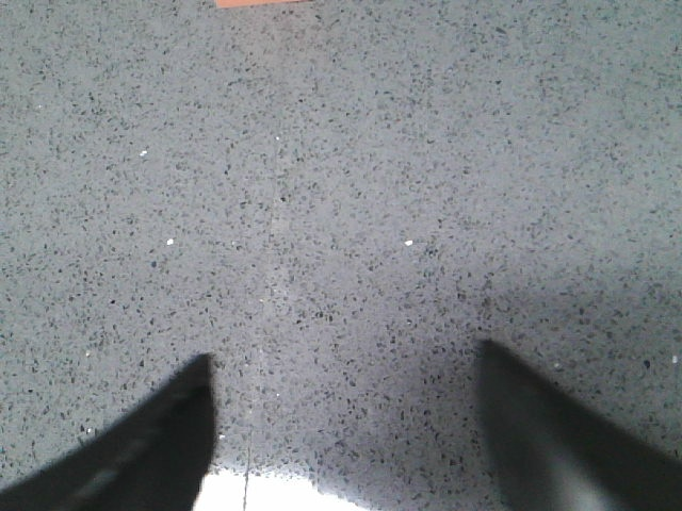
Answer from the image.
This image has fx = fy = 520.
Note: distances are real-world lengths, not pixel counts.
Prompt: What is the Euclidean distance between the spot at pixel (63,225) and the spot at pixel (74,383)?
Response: 3.5 in.

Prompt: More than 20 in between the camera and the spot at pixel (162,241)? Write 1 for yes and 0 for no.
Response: 0

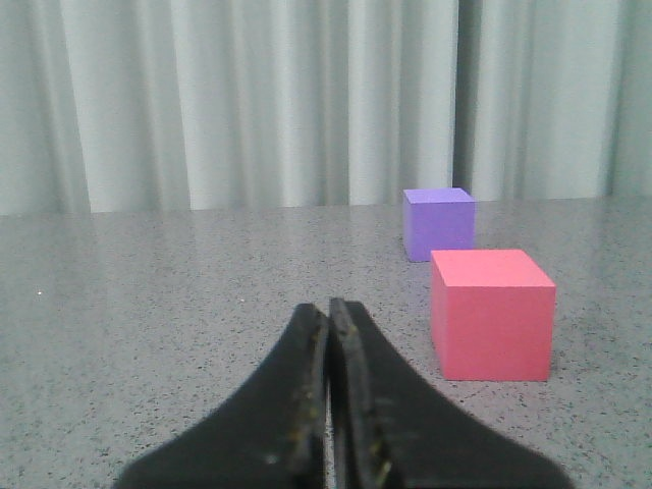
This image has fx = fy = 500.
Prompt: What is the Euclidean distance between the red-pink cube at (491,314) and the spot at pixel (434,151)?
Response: 17.8 in.

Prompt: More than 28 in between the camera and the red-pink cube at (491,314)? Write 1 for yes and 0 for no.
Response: 0

